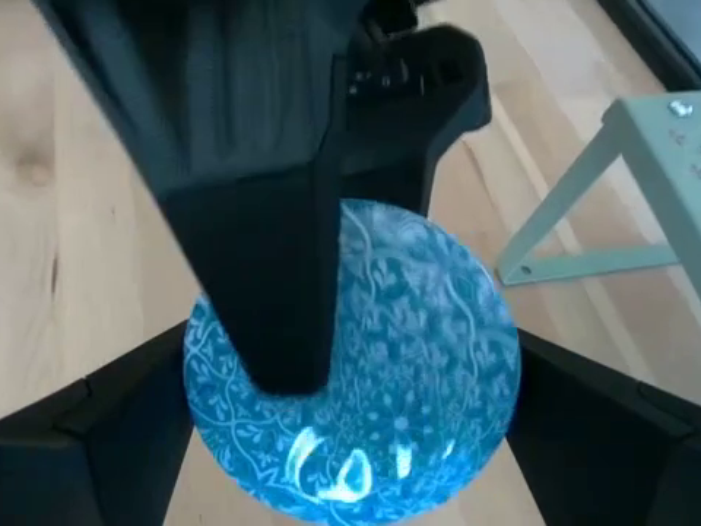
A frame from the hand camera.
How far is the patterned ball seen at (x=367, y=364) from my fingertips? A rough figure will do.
approx. 1 inch
